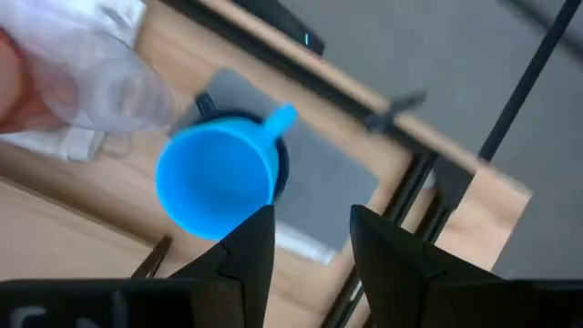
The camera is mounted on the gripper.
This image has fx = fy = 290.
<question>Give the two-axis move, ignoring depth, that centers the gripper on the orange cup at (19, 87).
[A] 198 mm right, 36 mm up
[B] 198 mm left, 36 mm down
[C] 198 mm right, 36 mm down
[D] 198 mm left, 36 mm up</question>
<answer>D</answer>
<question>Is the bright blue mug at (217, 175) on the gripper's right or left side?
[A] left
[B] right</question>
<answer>A</answer>
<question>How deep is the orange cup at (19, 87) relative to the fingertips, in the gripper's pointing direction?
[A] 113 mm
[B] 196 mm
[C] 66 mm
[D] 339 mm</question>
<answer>A</answer>
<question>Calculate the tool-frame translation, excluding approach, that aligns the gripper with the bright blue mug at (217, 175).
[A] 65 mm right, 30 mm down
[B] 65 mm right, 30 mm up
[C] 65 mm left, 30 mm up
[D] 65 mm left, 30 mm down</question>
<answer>D</answer>
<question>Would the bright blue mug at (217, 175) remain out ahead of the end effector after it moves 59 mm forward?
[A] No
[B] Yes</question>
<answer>B</answer>
